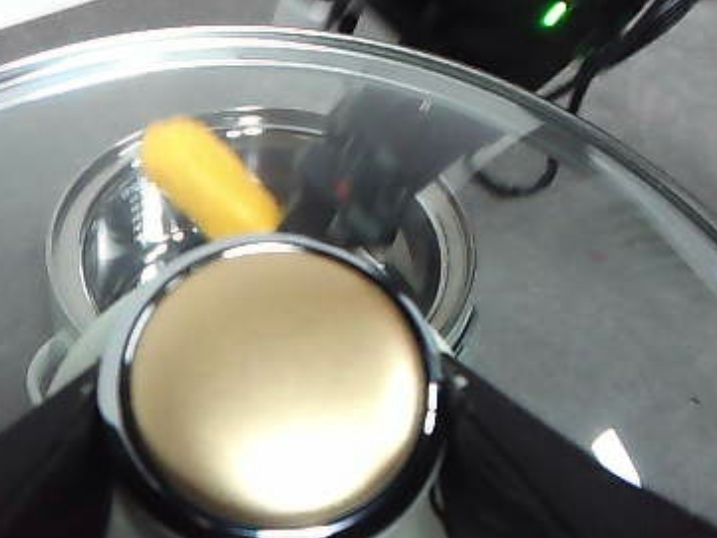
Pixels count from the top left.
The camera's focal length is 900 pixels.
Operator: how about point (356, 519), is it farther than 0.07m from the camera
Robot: Yep.
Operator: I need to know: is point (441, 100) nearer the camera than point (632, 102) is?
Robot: Yep.
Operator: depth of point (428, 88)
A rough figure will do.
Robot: Approximately 0.23m.
